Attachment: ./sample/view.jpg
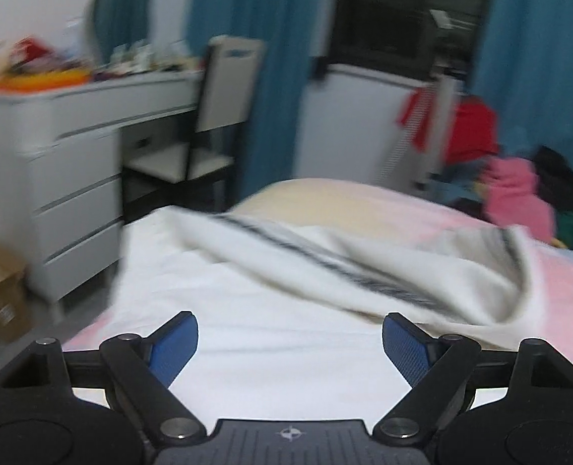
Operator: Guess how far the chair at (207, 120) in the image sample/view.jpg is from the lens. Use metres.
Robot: approximately 1.32 m
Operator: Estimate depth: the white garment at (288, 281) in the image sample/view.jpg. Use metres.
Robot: approximately 0.43 m
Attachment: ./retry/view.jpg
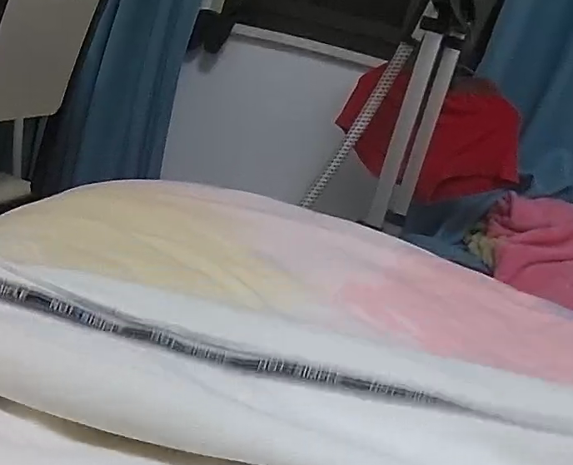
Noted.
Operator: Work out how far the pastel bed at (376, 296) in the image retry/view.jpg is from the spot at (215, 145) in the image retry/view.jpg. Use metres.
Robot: approximately 1.37 m
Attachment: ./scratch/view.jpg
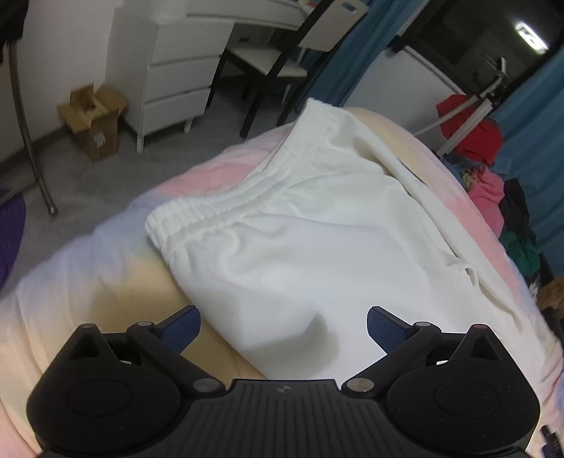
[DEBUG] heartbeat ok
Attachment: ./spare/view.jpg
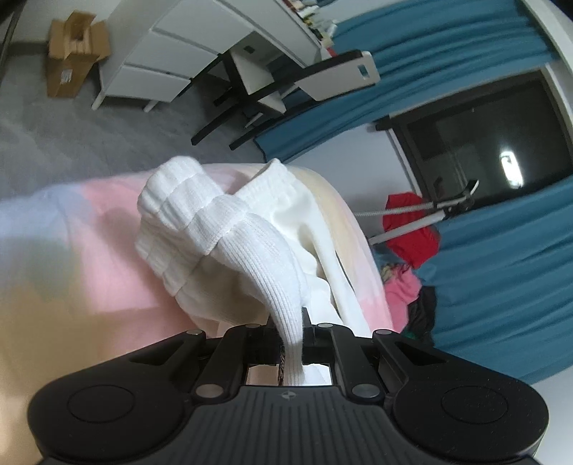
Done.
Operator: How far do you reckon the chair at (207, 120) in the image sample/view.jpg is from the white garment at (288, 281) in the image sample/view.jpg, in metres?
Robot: approximately 1.05 m
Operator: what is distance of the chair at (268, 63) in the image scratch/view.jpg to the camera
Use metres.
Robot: approximately 1.12 m
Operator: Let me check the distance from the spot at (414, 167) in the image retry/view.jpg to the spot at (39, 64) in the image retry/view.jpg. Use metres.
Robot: approximately 0.84 m
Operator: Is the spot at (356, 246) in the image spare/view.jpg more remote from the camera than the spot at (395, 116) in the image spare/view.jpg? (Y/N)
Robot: N
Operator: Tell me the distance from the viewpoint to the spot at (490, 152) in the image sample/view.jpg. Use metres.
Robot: approximately 1.30 m
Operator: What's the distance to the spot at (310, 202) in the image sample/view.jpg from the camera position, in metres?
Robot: approximately 0.72 m
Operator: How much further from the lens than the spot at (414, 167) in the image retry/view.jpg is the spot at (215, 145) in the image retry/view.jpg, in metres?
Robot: approximately 0.48 m
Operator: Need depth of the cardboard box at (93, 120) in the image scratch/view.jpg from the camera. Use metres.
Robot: approximately 0.77 m
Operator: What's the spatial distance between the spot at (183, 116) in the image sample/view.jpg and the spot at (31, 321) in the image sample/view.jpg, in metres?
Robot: approximately 1.42 m
